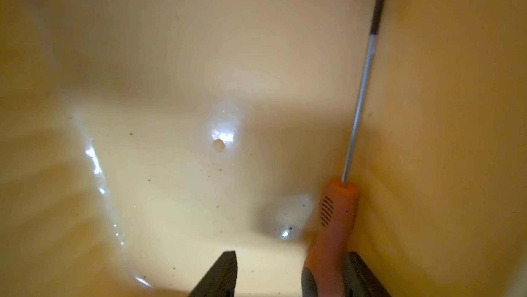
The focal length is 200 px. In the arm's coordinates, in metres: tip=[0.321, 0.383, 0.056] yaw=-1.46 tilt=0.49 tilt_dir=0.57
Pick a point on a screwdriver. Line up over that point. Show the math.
Screwdriver: pixel (322, 278)
Spot straight below the gripper: (295, 233)
Error right in the picture ≈ 0.017 m
Error up in the picture ≈ -0.013 m
Picture right, in the arm's axes = (cos(yaw), sin(yaw)) = (cos(-1.46), sin(-1.46)) = (0.111, -0.994)
Picture up, in the arm's axes = (-sin(yaw), cos(yaw)) = (0.994, 0.111)
Move = error right × picture right + error up × picture up = 0.017 × (0.111, -0.994) + (-0.013) × (0.994, 0.111) = (-0.011, -0.018) m
Goal = tip + move = (0.321, 0.383) + (-0.011, -0.018) = (0.310, 0.365) m
Length of the move = √((-0.011)² + (-0.018)²) = 0.021 m
Lined up to begin with (within 0.02 m)? 0.021 ≥ 0.02, so no
